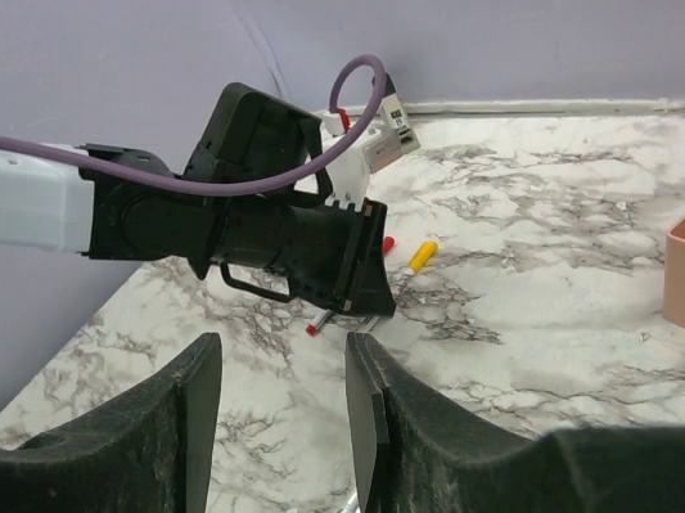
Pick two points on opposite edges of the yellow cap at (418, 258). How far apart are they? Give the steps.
Physical size ≈ 3.7 cm
Endpoints: (410, 267), (434, 243)
Size in pixels = √((434 − 410)² + (267 − 243)²) = 34 px
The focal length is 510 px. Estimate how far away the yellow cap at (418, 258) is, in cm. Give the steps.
Distance from the camera = focal length × physical size / size in pixels = 510 × 3.7 / 34 = 55.5 cm
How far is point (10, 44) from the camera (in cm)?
61.4
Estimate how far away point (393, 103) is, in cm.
69.3
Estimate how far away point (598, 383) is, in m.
0.368
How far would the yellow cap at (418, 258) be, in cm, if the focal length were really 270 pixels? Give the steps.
Distance from the camera = focal length × physical size / size in pixels = 270 × 3.7 / 34 = 29.4 cm
